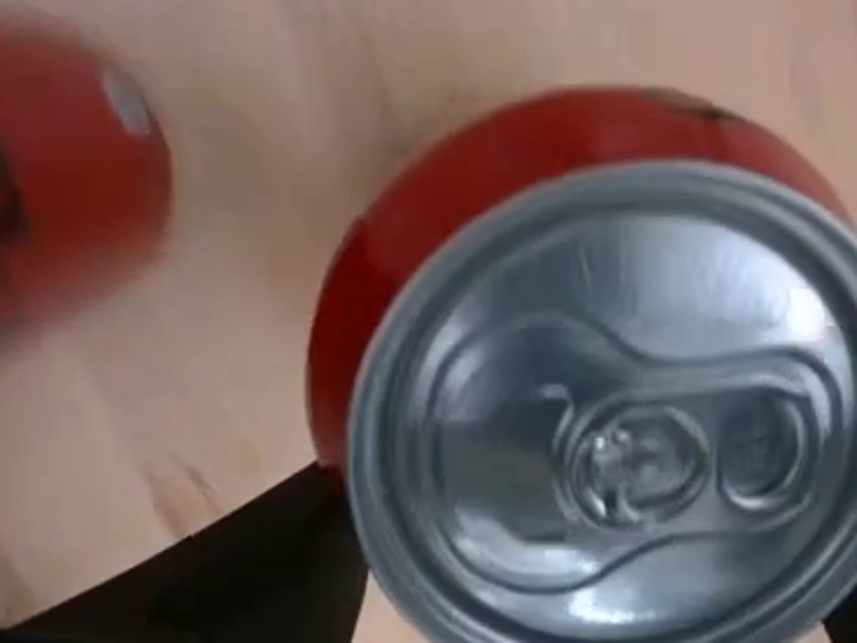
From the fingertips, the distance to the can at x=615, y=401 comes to 3.5 cm.
